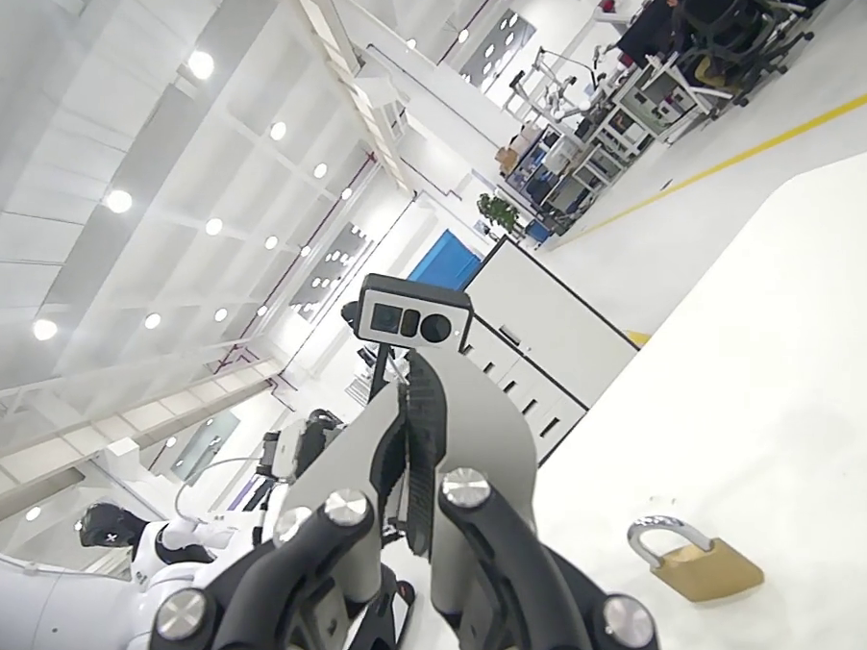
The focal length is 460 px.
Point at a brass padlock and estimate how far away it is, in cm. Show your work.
Location: (703, 570)
Edge pixels: (638, 520), (736, 592)
Apparent size = √((736 - 638)² + (592 - 520)²) = 122 px
Physical size ≈ 6.1 cm
Distance from the camera = focal length · physical size / apparent size = 460 · 6.1 / 122 = 23.0 cm
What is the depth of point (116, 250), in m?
3.863
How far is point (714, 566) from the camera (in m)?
0.230
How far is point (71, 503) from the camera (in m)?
4.528
